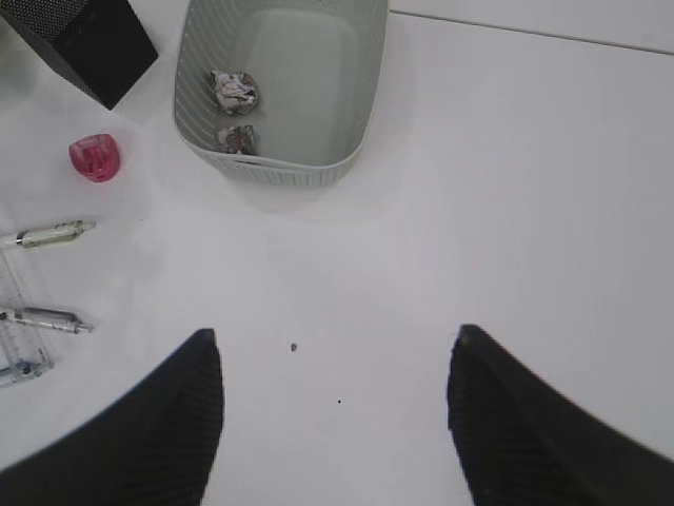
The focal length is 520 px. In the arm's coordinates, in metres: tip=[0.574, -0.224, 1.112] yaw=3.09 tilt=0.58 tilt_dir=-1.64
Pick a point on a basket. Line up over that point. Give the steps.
Basket: pixel (312, 53)
Going straight down, the gripper lands at: (322, 319)
Gap right in the image: about -0.008 m
Gap up in the image: about 0.253 m
Image right, in the arm's axes = (cos(yaw), sin(yaw)) = (cos(3.09), sin(3.09)) = (-0.999, 0.052)
Image up, in the arm's axes = (-sin(yaw), cos(yaw)) = (-0.052, -0.999)
Move = gap right * image right + gap up * image up = -0.008 * (-0.999, 0.052) + 0.253 * (-0.052, -0.999) = (-0.005, -0.253) m
Goal = tip + move = (0.574, -0.224) + (-0.005, -0.253) = (0.569, -0.477) m
Length of the move = sqrt((-0.005)^2 + (-0.253)^2) = 0.253 m
Lined up before moving (within 0.02 m)? 0.253 >= 0.02, so no
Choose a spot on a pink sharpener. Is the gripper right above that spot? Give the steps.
Pink sharpener: pixel (95, 155)
Going straight down, the gripper lands at: (322, 319)
Gap right in the image: about -0.200 m
Gap up in the image: about 0.145 m
Image right, in the arm's axes = (cos(yaw), sin(yaw)) = (cos(3.09), sin(3.09)) = (-0.999, 0.052)
Image up, in the arm's axes = (-sin(yaw), cos(yaw)) = (-0.052, -0.999)
Move = gap right * image right + gap up * image up = -0.200 * (-0.999, 0.052) + 0.145 * (-0.052, -0.999) = (0.192, -0.155) m
Goal = tip + move = (0.574, -0.224) + (0.192, -0.155) = (0.766, -0.379) m
Length of the move = sqrt(0.192^2 + (-0.155)^2) = 0.247 m
Lined up (within 0.02 m)? 0.247 >= 0.02, so no
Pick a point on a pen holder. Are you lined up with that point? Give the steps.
Pen holder: pixel (95, 42)
Going straight down, the gripper lands at: (322, 319)
Gap right in the image: about -0.181 m
Gap up in the image: about 0.222 m
Image right, in the arm's axes = (cos(yaw), sin(yaw)) = (cos(3.09), sin(3.09)) = (-0.999, 0.052)
Image up, in the arm's axes = (-sin(yaw), cos(yaw)) = (-0.052, -0.999)
Move = gap right * image right + gap up * image up = -0.181 * (-0.999, 0.052) + 0.222 * (-0.052, -0.999) = (0.169, -0.231) m
Goal = tip + move = (0.574, -0.224) + (0.169, -0.231) = (0.743, -0.455) m
Length of the move = sqrt(0.169^2 + (-0.231)^2) = 0.286 m
Lined up (within 0.02 m)? 0.286 >= 0.02, so no
